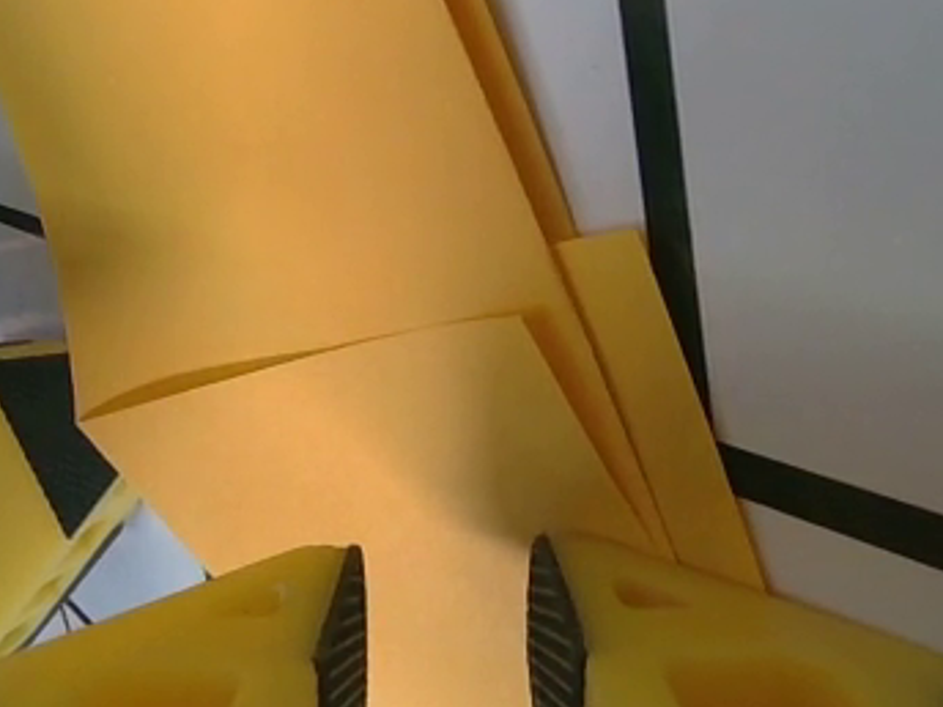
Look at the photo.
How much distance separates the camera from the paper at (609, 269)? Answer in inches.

Somewhere near 3.1 inches.

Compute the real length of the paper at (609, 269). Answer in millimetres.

Somewhere around 27 millimetres.

